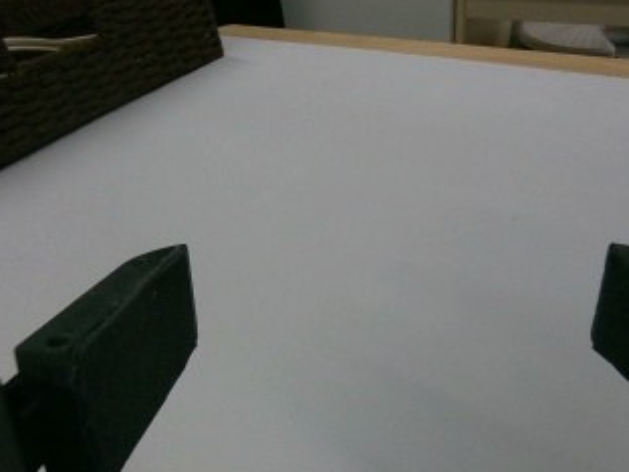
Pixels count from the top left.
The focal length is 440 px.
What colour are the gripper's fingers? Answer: The gripper's fingers are a very dark green, almost black.
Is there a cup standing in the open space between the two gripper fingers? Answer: No, there isn't.
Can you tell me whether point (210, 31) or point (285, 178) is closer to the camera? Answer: point (285, 178)
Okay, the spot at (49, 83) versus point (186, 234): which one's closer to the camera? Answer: point (186, 234)
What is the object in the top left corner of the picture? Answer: A woven wicker basket.
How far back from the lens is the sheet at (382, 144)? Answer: 344mm
